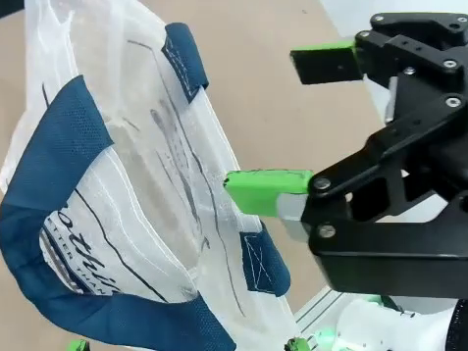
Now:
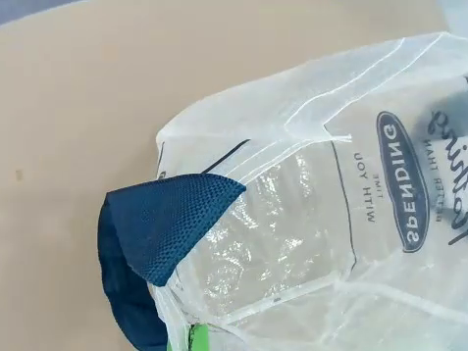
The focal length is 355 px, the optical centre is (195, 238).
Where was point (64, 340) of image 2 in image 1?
out of view
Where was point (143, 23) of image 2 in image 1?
out of view
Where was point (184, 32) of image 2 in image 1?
[22, 67]
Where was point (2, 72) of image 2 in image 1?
out of view
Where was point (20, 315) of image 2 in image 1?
out of view
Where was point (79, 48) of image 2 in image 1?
out of view
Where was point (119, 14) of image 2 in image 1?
out of view
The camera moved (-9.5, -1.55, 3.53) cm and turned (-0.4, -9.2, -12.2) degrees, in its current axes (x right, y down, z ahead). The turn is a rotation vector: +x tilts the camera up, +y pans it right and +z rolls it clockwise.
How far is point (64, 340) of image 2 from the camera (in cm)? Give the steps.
In image 1: out of view, so can't triangulate
Depth ≈ 36.7 cm
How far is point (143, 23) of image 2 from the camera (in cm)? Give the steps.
In image 1: out of view, so can't triangulate
Depth ≈ 35.7 cm
